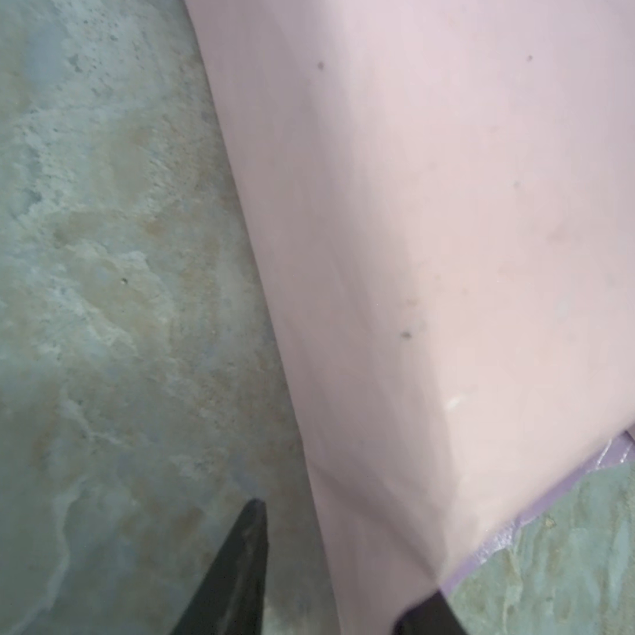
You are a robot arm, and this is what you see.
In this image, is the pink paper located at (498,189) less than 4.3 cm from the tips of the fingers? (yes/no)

no

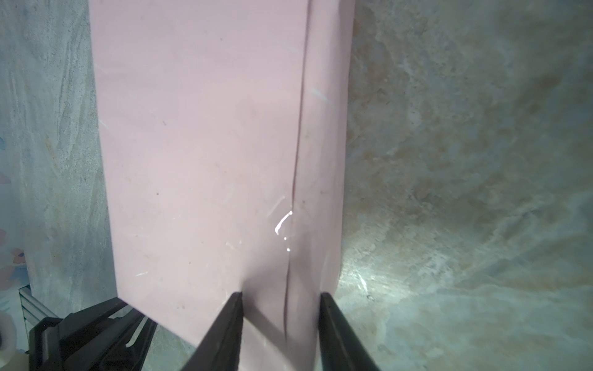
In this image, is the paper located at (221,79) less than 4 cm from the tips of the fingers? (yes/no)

no

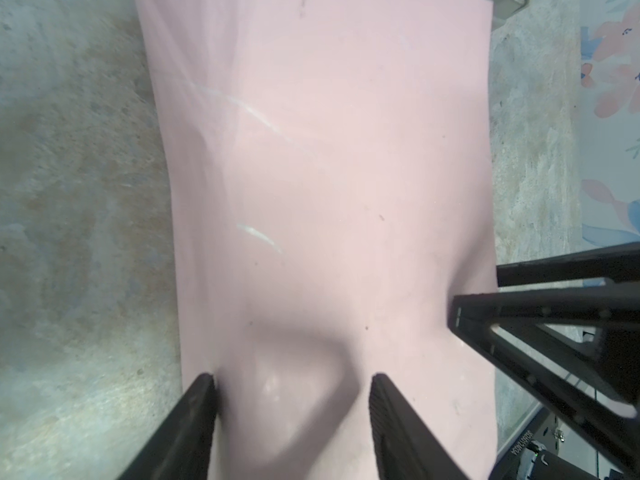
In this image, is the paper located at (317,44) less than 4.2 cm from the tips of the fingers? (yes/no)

no

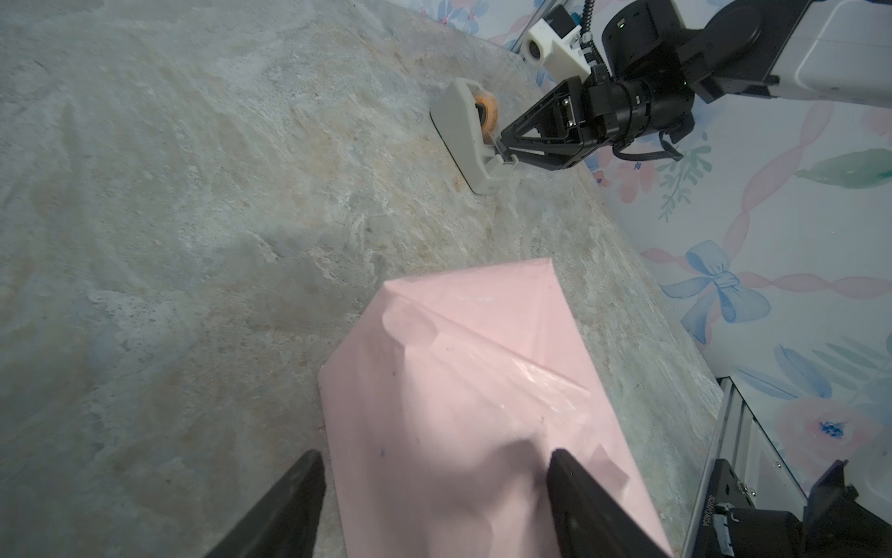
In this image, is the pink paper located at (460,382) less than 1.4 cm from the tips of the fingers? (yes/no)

no

